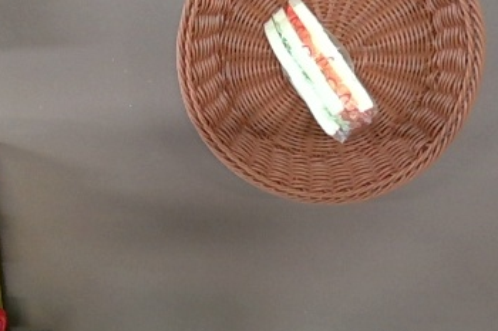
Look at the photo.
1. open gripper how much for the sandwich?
approximately 0.052m
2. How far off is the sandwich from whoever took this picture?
approximately 0.494m
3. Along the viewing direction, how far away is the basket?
approximately 0.592m
